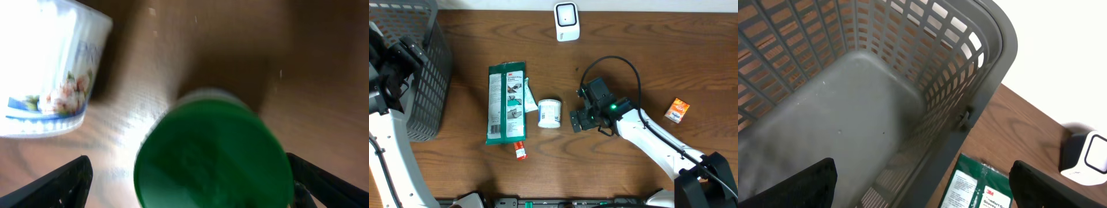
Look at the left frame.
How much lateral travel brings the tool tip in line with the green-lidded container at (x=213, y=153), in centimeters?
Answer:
Right 1.3 cm.
